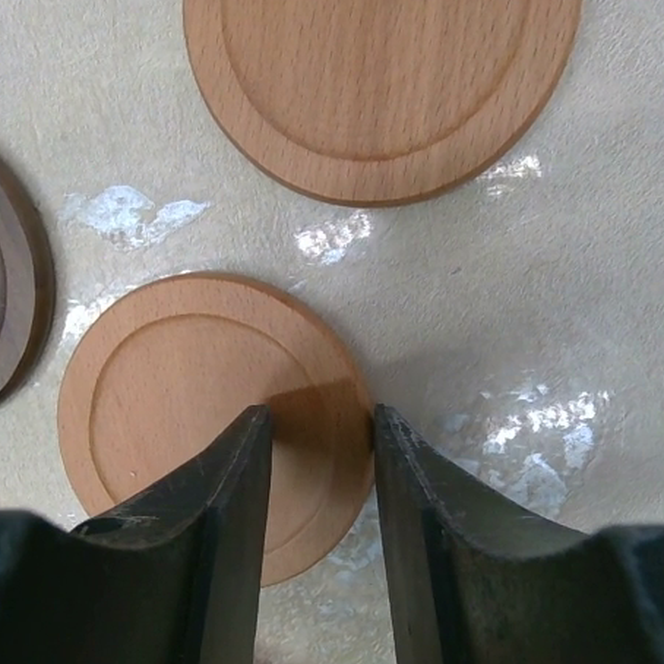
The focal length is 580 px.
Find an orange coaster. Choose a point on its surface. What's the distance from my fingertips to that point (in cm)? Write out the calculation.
Where the fingertips would meet: pixel (323, 419), depth ≈ 14.9 cm
Orange coaster: pixel (361, 95), depth ≈ 13.4 cm
Forward = object depth − fingertip depth = 13.4 − 14.9 = -1.5 cm
Right of the fingertips ≈ 0.9 cm
Down from the fingertips ≈ -7.7 cm
Distance = √(forward² + right² + down²) = √((-1.5)² + 0.9² + (-7.7)²) = 7.9 cm
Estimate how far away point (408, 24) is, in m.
0.129
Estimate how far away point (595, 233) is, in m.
0.137
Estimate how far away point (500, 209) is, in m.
0.139
